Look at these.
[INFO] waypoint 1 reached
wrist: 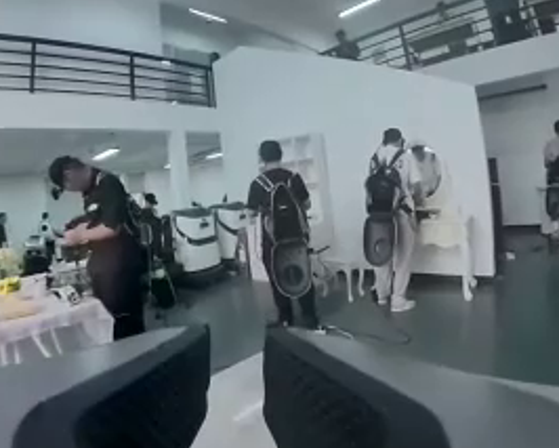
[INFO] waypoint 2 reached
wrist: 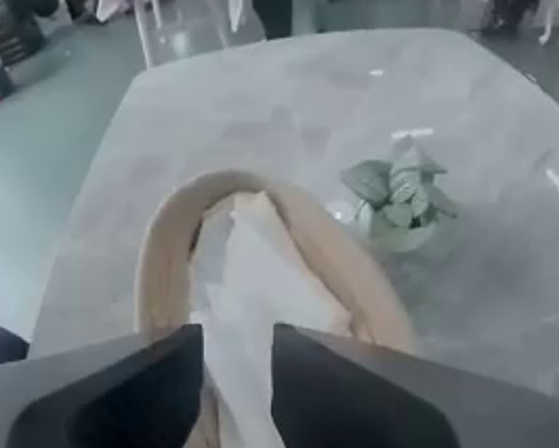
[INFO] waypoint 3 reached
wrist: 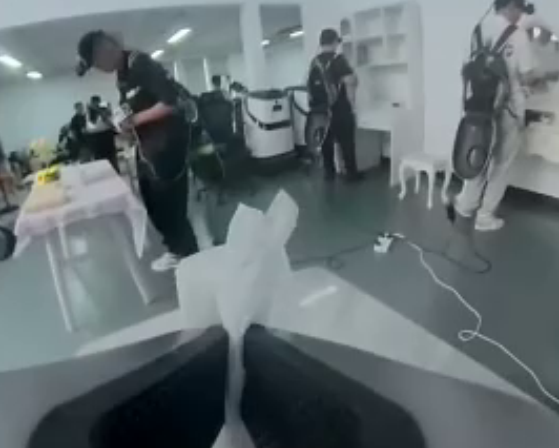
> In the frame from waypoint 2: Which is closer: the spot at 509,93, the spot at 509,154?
the spot at 509,154
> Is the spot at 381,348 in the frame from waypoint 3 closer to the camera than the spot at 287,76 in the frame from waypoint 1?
yes
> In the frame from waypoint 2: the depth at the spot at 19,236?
about 1.17 m
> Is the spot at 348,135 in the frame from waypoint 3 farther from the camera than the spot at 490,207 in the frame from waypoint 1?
yes
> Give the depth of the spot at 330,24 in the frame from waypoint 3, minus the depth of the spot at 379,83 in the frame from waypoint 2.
3.16 m
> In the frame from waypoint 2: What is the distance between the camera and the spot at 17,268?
about 1.08 m
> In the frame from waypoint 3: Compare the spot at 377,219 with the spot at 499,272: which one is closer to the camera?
the spot at 499,272
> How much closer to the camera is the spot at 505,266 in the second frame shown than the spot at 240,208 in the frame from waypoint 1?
4.32 m
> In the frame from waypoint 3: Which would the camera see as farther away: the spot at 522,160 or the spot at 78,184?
the spot at 522,160
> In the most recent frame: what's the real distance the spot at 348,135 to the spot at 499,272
about 2.20 m
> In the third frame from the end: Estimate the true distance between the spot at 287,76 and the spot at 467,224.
about 2.91 m
